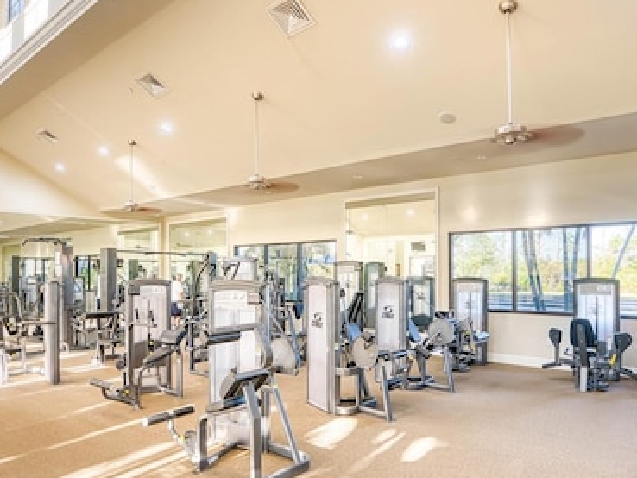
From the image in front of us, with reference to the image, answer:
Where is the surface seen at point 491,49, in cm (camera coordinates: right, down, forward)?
(177, -200, 568)

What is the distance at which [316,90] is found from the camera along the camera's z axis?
6.75m

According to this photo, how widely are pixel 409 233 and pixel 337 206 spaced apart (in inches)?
141

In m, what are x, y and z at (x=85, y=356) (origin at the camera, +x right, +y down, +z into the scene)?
(-4.15, 2.09, 7.95)

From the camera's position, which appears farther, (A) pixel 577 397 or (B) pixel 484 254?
(B) pixel 484 254

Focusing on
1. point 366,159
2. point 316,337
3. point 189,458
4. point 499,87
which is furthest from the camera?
point 366,159

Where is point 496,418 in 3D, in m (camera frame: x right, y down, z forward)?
(1.74, 1.82, 5.12)

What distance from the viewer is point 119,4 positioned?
573cm

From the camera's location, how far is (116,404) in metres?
5.03

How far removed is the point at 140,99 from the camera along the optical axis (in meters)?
7.76

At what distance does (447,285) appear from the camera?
904 centimetres

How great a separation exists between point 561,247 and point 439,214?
1.93 metres

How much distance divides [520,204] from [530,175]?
477mm

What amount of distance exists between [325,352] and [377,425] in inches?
34.2

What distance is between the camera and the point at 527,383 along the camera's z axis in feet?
22.5

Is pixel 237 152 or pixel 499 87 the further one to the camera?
pixel 237 152

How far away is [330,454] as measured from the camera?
12.6 feet

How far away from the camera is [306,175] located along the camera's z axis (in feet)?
28.9

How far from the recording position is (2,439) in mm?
3805

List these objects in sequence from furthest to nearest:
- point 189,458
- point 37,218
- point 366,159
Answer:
point 37,218 > point 366,159 > point 189,458

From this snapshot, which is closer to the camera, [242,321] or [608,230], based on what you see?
[242,321]

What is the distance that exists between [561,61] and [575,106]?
73 centimetres

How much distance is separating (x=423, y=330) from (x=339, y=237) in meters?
3.36
